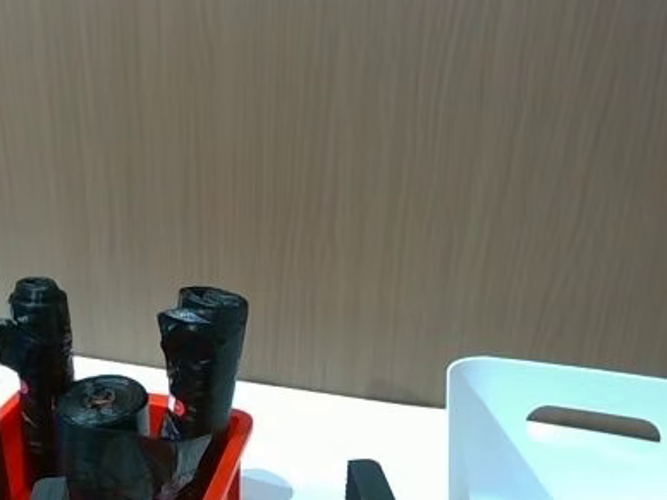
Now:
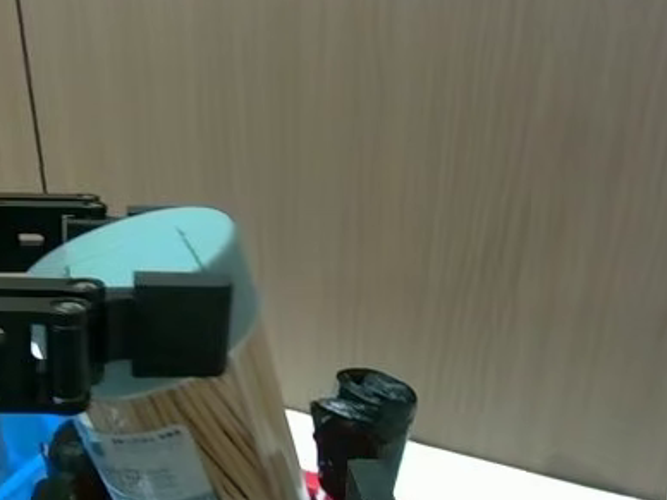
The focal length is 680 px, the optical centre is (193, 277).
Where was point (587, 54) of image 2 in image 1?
[373, 29]
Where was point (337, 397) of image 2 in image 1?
[181, 307]
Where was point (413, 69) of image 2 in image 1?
[238, 44]
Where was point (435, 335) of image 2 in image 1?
[271, 283]
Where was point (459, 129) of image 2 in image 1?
[279, 95]
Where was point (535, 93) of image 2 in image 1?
[337, 63]
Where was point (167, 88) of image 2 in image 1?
[20, 65]
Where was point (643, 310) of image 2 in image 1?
[432, 244]
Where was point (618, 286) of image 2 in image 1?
[411, 225]
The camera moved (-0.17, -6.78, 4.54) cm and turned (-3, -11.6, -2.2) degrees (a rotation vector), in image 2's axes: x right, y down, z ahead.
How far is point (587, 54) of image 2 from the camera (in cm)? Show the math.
Same point in image 1: (373, 29)
Lens distortion: small
Corrected for the turn = (373, 29) rotated by (3, 11.6, 2.2) degrees = (548, -24)
Parallax in y = -24 - 54 = -78 px
Pixels from centre = -24 - 277 = -301 px
Depth = (focal length * move down - pixels from centre * move ahead) / parallax = (680 * (-6.78) - (-301) * 4.54) / (-78) = (-4610.4 - (-1366.54)) / (-78) = -3243.86 / (-78) = 41.6 cm
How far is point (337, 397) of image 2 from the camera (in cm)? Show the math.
Same point in image 1: (181, 307)
Lens distortion: small
Corrected for the turn = (181, 307) rotated by (3, 11.6, 2.2) degrees = (320, 274)
Parallax in y = 274 - 397 = -123 px
Pixels from centre = 274 - 277 = -3 px
Depth = (focal length * move down - pixels from centre * move ahead) / parallax = (680 * (-6.78) - (-3) * 4.54) / (-123) = (-4610.4 - (-13.62)) / (-123) = -4596.78 / (-123) = 37.4 cm
